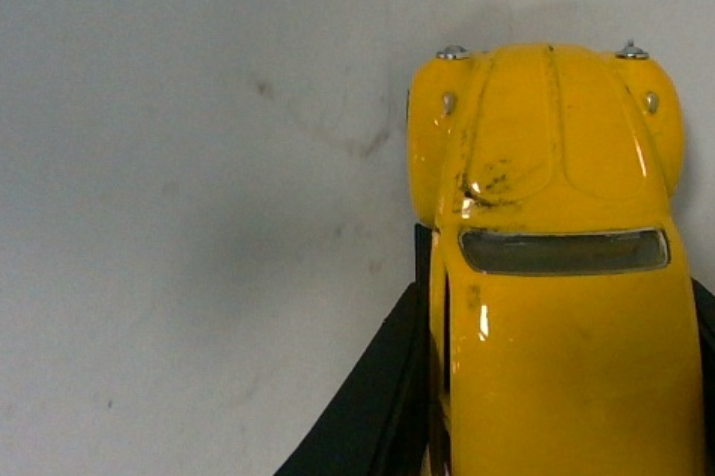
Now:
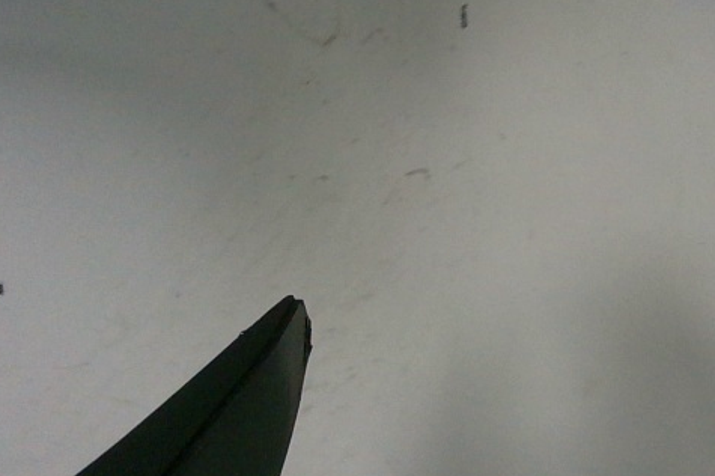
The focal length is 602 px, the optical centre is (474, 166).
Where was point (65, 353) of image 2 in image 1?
out of view
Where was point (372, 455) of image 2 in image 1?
out of view
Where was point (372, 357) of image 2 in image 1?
out of view
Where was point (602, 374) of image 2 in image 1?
out of view
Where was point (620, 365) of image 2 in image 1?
out of view
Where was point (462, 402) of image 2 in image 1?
out of view
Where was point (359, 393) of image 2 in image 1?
out of view
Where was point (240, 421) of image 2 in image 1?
on the gripper
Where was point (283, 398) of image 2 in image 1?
on the gripper
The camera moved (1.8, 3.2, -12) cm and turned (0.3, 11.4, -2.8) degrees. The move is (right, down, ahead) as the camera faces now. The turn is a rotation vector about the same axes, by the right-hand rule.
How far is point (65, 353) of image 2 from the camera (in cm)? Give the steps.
Same point in image 1: out of view, so can't triangulate
Depth by eye ~ 19.3 cm
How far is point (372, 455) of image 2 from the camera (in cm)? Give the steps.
Same point in image 1: out of view, so can't triangulate
Depth by eye ~ 21.7 cm
